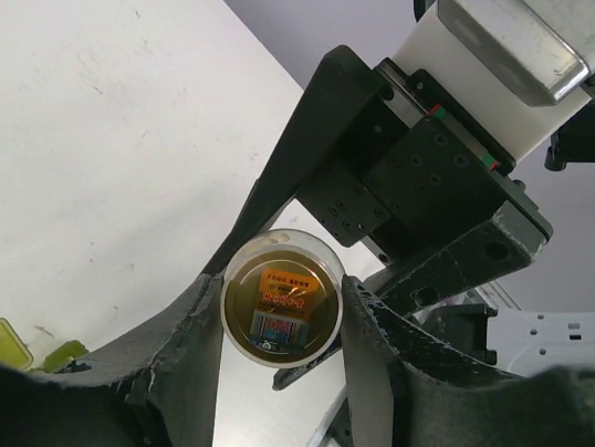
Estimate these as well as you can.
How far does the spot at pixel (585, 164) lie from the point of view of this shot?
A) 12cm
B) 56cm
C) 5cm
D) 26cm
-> B)
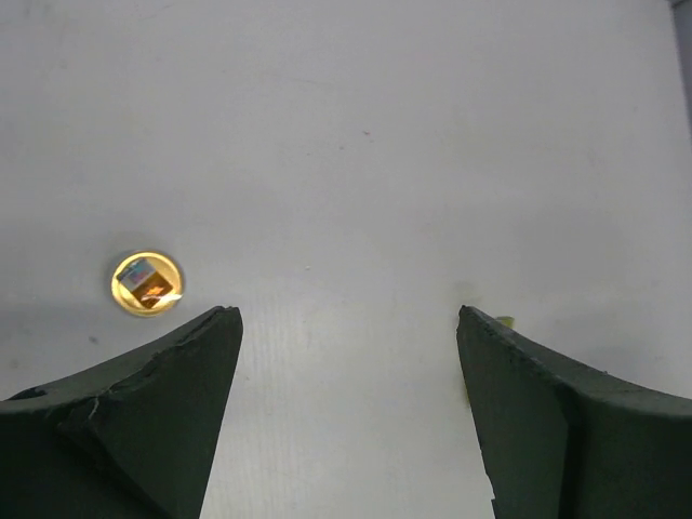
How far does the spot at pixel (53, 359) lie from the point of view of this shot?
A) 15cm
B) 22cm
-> B)
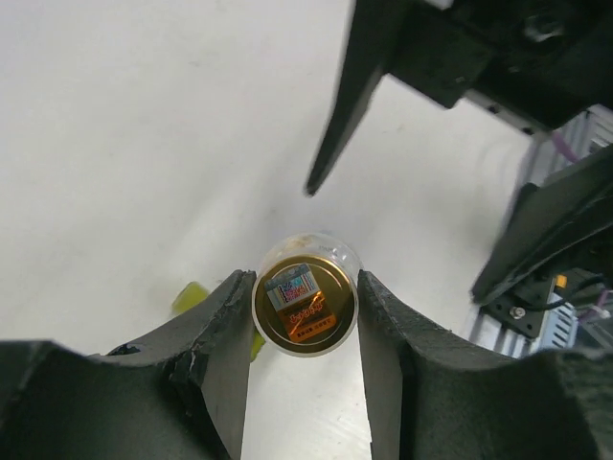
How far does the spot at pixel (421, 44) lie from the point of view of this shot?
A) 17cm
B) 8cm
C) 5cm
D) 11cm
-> A)
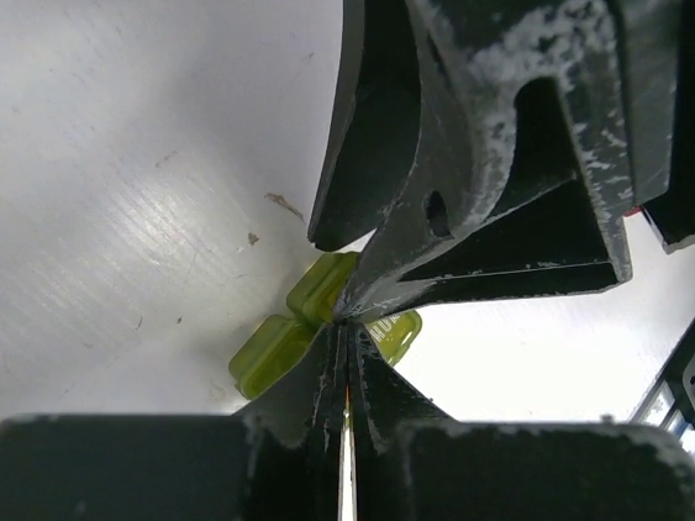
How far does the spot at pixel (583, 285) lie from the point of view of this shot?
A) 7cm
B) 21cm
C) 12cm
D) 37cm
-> C)
